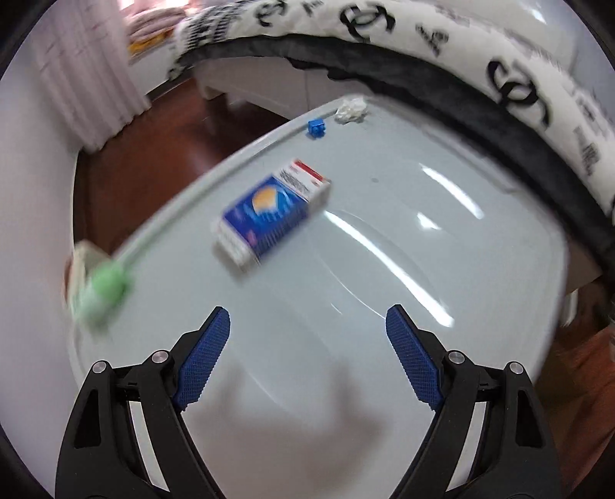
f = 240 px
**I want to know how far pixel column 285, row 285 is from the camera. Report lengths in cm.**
20.0 centimeters

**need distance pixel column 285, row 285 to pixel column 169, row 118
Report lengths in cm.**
152.0 centimeters

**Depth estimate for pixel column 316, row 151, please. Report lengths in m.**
0.271 meters

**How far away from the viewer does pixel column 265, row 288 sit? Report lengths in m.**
0.200 meters

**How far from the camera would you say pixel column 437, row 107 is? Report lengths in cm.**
28.9 centimeters

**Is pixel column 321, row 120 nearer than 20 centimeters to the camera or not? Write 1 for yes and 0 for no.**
0

